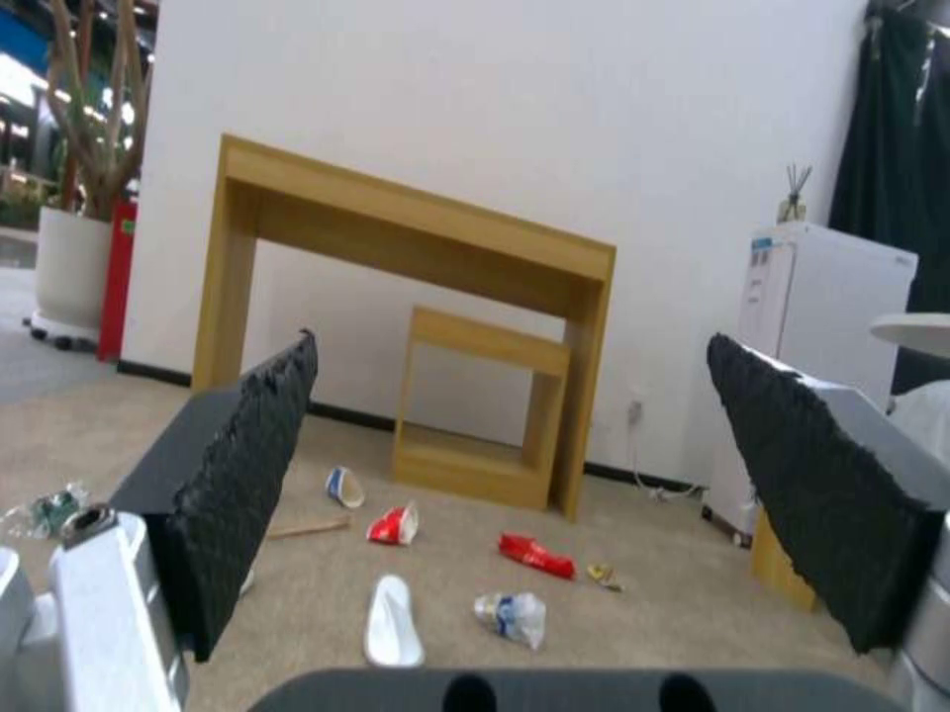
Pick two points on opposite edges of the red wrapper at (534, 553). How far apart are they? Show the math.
Physical size ~ 21.0 cm
Edges: (500, 540), (574, 570)
Size in the image = sqrt((574 - 500)**2 + (570 - 540)**2) = 80 px
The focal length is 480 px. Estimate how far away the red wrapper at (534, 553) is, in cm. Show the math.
Depth = focal length * physical size / size in the image = 480 * 21.0 / 80 = 126.0 cm
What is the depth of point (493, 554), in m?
1.35
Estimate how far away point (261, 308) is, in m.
2.13
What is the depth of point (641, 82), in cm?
228.9
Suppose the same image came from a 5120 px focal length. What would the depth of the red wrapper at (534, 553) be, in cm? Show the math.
Depth = focal length * physical size / size in the image = 5120 * 21.0 / 80 = 1344.0 cm
